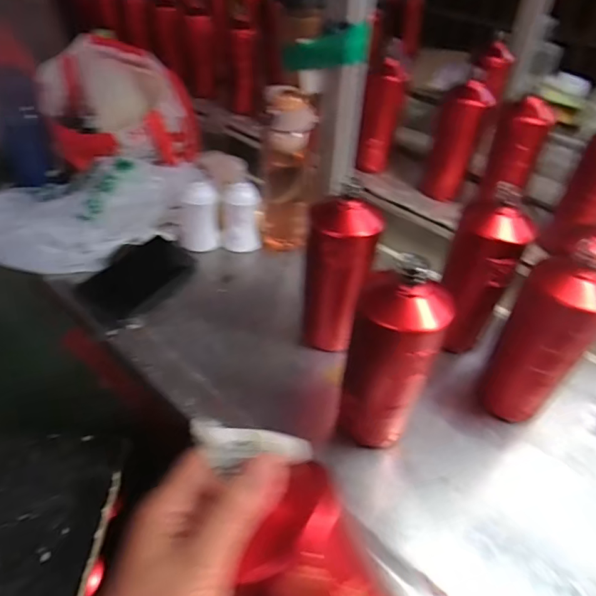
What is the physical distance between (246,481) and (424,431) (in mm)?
334

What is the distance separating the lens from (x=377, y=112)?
0.834 metres

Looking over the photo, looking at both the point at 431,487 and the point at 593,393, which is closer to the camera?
the point at 431,487

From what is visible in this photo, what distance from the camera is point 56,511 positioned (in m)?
0.545

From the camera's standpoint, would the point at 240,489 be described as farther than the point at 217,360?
No

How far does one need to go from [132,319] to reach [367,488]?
35.0cm

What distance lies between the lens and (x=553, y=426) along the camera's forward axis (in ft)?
1.701

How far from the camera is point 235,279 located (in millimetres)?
690

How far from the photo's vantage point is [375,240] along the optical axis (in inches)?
19.50

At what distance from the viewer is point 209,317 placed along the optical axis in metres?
0.611

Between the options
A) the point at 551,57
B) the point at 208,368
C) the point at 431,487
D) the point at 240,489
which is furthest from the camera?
the point at 551,57

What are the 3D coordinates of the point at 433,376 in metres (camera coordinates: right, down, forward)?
(0.171, 0.099, 0.591)

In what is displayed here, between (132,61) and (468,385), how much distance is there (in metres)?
0.735

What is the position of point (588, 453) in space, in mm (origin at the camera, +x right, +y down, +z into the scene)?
(310, 166, 501)

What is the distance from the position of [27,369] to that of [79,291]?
2.557 feet

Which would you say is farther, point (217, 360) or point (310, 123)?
point (310, 123)

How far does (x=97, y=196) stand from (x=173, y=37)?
0.620 metres

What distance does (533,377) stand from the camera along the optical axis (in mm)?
477

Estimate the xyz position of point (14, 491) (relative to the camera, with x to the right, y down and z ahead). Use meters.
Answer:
(-0.333, 0.228, 0.552)

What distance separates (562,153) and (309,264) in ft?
2.405

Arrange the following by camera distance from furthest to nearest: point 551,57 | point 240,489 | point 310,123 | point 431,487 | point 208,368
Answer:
point 551,57 > point 310,123 > point 208,368 > point 431,487 > point 240,489

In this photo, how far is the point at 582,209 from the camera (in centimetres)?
66.1

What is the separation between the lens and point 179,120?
76.7cm
